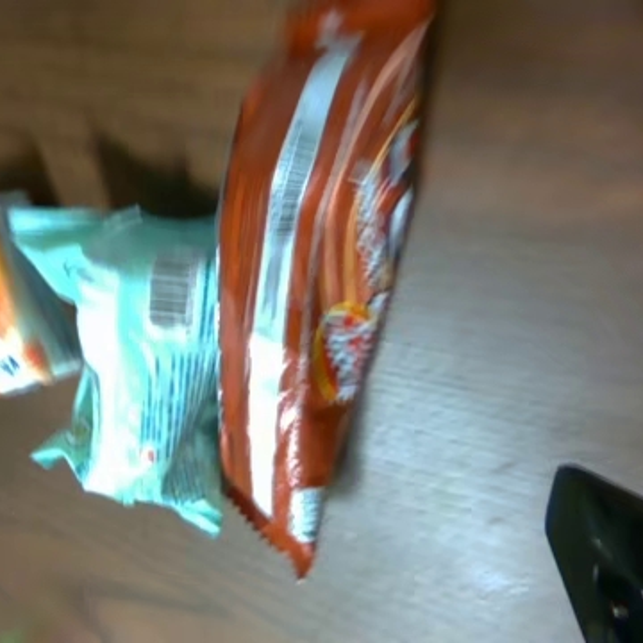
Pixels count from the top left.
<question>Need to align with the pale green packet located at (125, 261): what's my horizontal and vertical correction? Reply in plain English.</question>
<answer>The horizontal and vertical correction to target the pale green packet located at (125, 261) is 1.4 inches to the left and 0.5 inches up.</answer>
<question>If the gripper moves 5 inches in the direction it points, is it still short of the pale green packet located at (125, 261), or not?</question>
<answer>no</answer>
